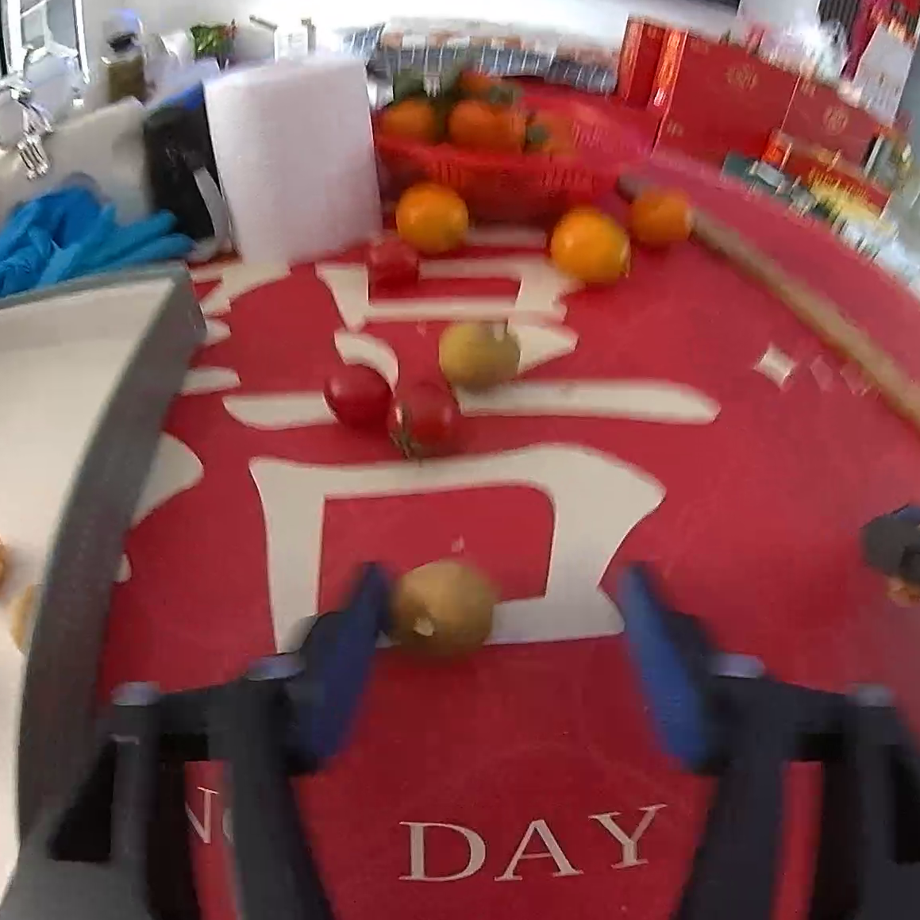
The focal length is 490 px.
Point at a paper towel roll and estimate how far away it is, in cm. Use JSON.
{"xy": [292, 137], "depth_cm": 16.7}
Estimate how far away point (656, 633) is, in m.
0.087
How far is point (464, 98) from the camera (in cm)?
21.7
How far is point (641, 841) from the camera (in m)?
0.091
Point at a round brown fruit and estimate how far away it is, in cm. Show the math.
Position in the image: (442, 602)
Opposite edges: (392, 597), (492, 619)
Size in pixels = sqrt((492 - 392)**2 + (619 - 597)**2) = 102 px
True size ~ 2.4 cm
Depth = focal length * true size / size in pixels = 490 * 2.4 / 102 = 11.5 cm
